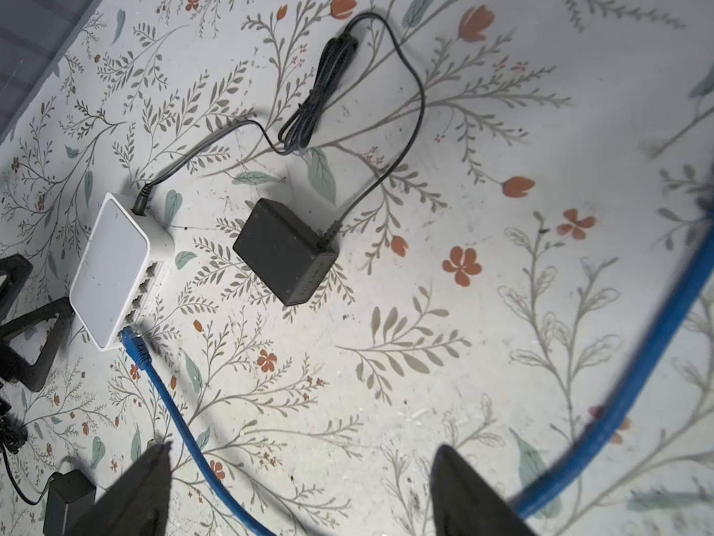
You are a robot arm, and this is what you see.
How far back from the lens is the spot at pixel (433,470)?

Somewhere near 9.4 cm.

Relative to the camera, is the spot at pixel (48,16) farther off than the spot at pixel (618,234)?

Yes

Pick the farther one: the spot at pixel (117,533) or the spot at pixel (513,27).

the spot at pixel (513,27)

Depth reading at the spot at pixel (11,34)?

Its depth is about 30.9 cm.

Estimate how far the spot at pixel (618,234) lies from the spot at pixel (48,16) in the physical scene.

About 50.0 cm apart.

